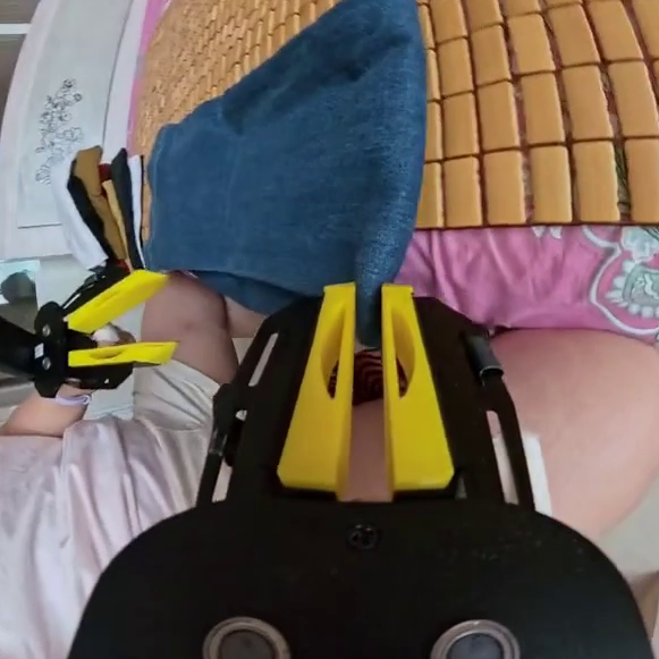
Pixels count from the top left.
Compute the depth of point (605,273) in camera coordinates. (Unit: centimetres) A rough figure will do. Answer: Approx. 12cm.
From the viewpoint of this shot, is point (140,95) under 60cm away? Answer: No.
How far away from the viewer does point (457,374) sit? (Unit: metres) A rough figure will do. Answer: Approx. 0.08m.
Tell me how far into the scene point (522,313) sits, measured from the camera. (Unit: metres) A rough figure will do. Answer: Approx. 0.17m.
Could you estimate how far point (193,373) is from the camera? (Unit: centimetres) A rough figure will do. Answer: Approx. 47cm.
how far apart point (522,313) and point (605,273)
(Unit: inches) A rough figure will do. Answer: Approx. 2in.
